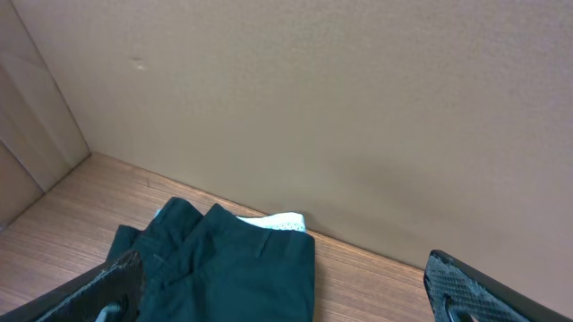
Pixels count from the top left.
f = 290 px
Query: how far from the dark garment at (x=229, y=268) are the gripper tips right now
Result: Looks like 34.0cm.
